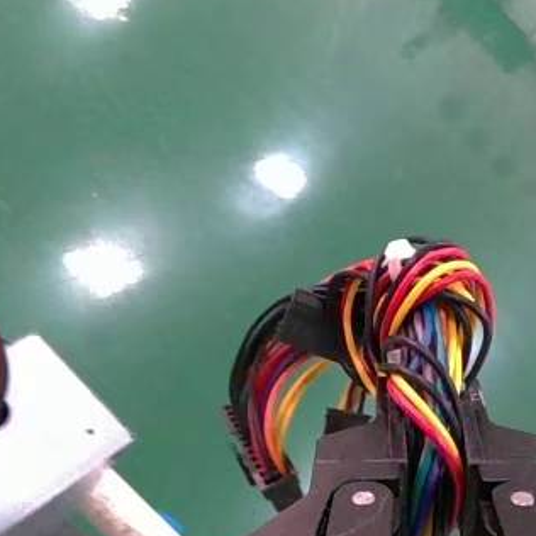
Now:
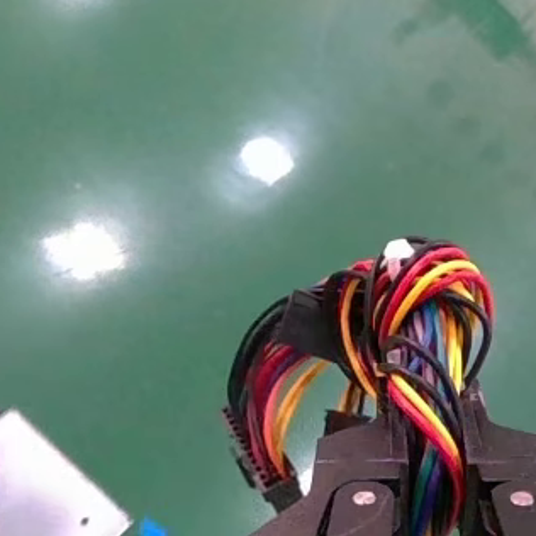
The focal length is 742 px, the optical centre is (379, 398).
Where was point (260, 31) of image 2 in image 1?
[271, 47]
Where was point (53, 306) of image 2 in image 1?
[71, 307]
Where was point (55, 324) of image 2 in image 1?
[73, 327]
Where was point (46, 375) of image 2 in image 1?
hidden
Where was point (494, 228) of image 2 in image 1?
[504, 234]
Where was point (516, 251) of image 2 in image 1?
[526, 257]
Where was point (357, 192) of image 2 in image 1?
[367, 200]
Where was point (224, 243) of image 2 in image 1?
[237, 250]
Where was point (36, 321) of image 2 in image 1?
[56, 324]
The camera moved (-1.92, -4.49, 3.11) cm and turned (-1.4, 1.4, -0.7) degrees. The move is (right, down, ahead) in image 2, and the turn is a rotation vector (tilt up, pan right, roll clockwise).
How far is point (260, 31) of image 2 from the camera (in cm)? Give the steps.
Same point in image 1: (271, 47)
Lens distortion: small
With the camera's turn undone = (271, 47) rotated by (1.4, -1.4, 0.7) degrees = (255, 22)
Disparity in y = 22 - 31 = -9 px, too small to triangulate
Estimated depth ~ 244.5 cm
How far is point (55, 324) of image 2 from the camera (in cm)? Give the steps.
Same point in image 1: (73, 327)
Lens distortion: small
With the camera's turn undone = (73, 327) rotated by (1.4, -1.4, 0.7) degrees = (52, 304)
Disparity in y = 304 - 324 = -20 px
Pixels from centre = 304 - 398 = -94 px
Depth = (focal length * move down - pixels from centre * move ahead) / disparity = (742 * (-4.49) - (-94) * 3.11) / (-20) = (-3331.58 - (-292.34)) / (-20) = -3039.24 / (-20) = 152.0 cm
